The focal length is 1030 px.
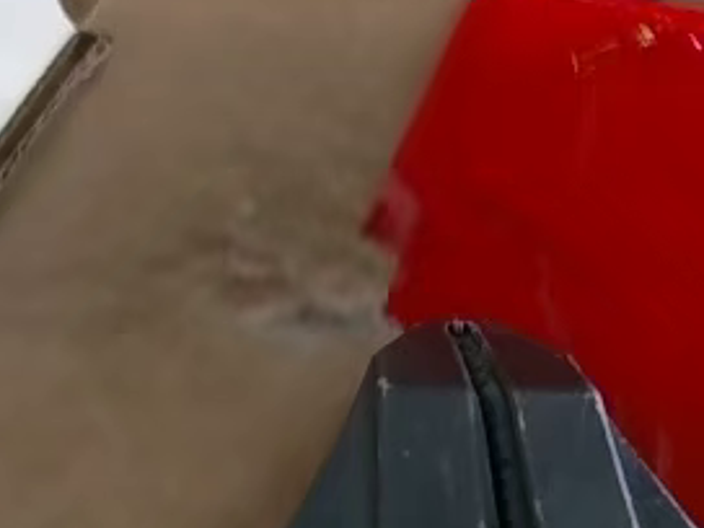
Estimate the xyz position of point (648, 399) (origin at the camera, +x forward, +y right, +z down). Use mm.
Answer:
(99, 29, 13)

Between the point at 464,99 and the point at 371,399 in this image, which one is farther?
the point at 464,99

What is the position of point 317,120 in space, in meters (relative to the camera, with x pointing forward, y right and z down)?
(0.123, -0.004, -0.017)

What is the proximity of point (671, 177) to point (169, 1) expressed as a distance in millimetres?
68

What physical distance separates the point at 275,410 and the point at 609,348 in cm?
3.4

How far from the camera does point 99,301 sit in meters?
0.110

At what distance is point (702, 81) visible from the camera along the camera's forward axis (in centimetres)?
11.7

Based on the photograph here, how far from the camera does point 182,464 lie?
98mm

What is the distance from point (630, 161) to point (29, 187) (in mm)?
69

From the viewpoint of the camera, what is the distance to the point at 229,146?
0.399ft

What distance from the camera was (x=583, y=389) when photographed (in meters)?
0.076

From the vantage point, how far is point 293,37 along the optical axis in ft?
0.427

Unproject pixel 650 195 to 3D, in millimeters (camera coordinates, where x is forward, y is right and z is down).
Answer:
(111, 33, -8)

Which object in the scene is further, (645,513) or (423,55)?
(423,55)

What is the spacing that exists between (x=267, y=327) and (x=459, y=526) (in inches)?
1.99

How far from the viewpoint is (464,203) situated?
115 millimetres

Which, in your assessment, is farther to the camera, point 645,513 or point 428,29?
point 428,29

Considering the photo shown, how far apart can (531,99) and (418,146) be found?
15 mm

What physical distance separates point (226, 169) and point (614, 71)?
47 mm

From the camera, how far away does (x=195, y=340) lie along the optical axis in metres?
0.108

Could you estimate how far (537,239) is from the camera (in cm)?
11.1
